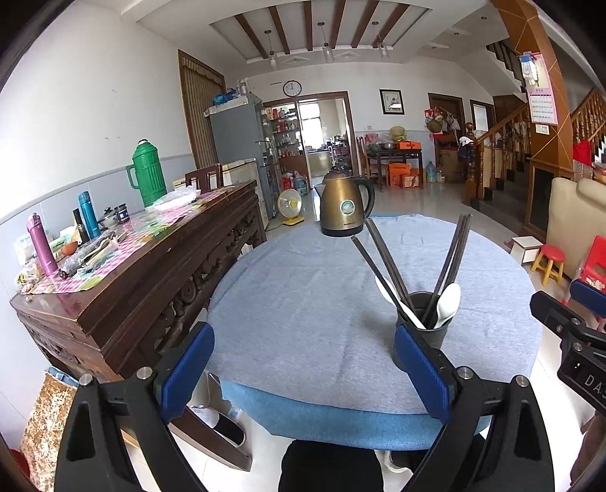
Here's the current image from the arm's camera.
Query: Could you estimate how much farther the point at column 260, row 301 is from the camera than the chopsticks at column 389, row 262? A rough figure will do. If it isn't there, say 'none'.
Result: Approximately 23 cm.
Query: Give the pixel coordinates of the green thermos. If it isn't there, say 'none'.
Result: column 149, row 173
Query: How far away does the dark wooden sideboard at column 152, row 273 sit from the point where this was shot? A rough figure will do. If it isn't there, say 'none'.
Result: Depth: 36 cm.
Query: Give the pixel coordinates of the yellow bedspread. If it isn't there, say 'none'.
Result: none
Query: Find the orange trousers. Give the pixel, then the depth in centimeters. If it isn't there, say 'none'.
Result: none
